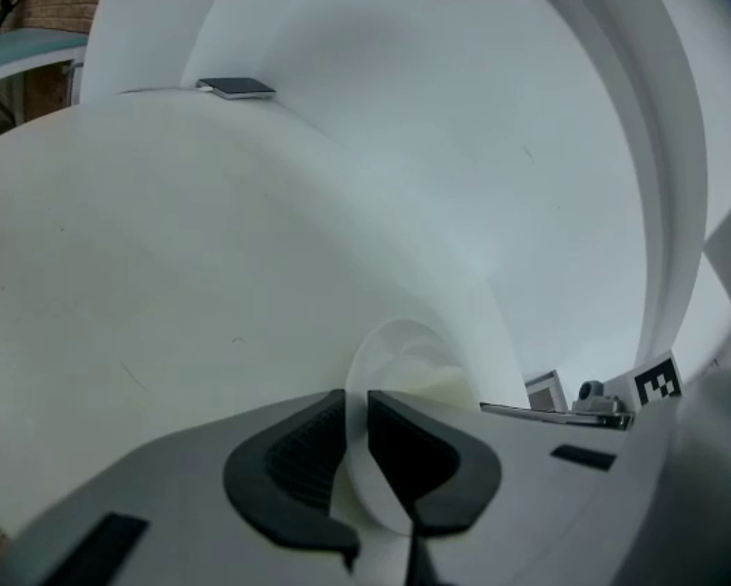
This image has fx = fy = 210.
**Question:** Tell me the distance from the viewpoint to point [218, 263]. Use meters.
**Answer:** 0.116m.

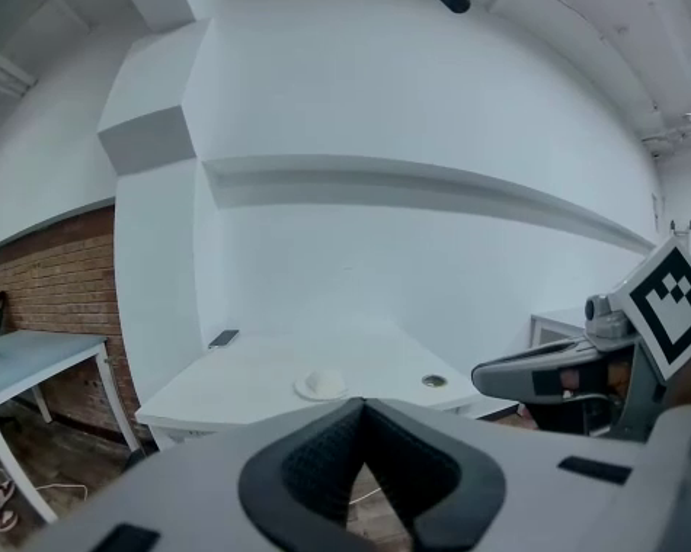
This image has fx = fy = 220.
**Question:** Tell me the distance from the viewpoint to point [358, 238]. Use meters.
**Answer:** 0.966m.

